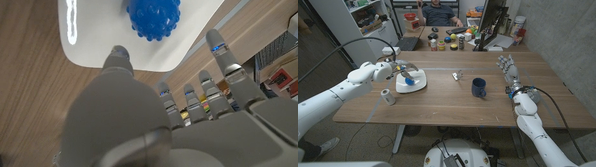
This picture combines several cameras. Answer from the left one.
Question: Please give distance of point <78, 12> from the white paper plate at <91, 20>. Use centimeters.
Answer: 1.5 cm.

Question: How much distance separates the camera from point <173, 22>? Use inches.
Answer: 6.2 in.

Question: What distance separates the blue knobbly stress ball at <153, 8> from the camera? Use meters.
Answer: 0.143 m.

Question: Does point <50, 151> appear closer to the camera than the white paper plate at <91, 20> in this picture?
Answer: No.

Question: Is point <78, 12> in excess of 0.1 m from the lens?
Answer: Yes.

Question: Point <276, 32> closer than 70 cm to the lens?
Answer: Yes.

